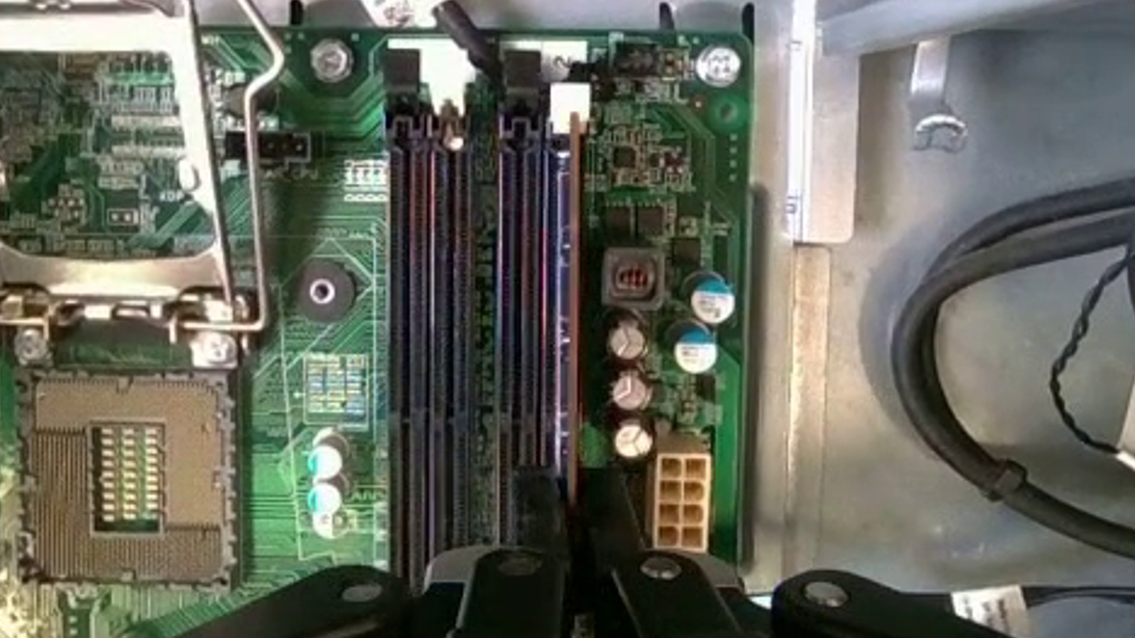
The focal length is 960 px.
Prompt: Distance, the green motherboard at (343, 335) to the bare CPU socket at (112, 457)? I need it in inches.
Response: around 2.0 inches

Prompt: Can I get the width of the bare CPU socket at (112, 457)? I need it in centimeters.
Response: around 4.0 centimeters

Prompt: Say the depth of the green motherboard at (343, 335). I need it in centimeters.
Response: around 18.3 centimeters

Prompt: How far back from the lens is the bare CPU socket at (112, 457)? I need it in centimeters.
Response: around 18.4 centimeters

